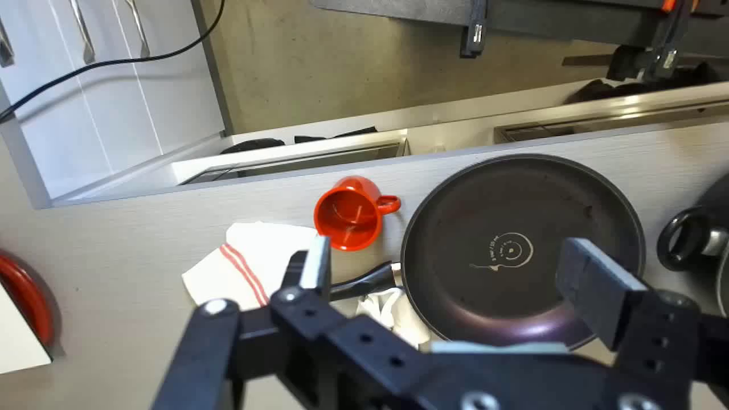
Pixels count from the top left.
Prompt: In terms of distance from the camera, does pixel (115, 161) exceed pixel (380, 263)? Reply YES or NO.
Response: YES

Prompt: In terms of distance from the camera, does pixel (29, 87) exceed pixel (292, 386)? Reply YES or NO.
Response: YES

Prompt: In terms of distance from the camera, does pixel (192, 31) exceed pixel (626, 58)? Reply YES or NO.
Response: YES

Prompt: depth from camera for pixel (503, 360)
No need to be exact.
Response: Roughly 9 centimeters from the viewpoint.

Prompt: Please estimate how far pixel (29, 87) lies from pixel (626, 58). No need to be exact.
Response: approx 88 centimeters

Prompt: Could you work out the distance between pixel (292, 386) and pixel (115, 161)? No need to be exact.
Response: Roughly 93 centimeters.

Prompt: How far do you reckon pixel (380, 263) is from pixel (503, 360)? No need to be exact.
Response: Straight line: 55 centimeters.

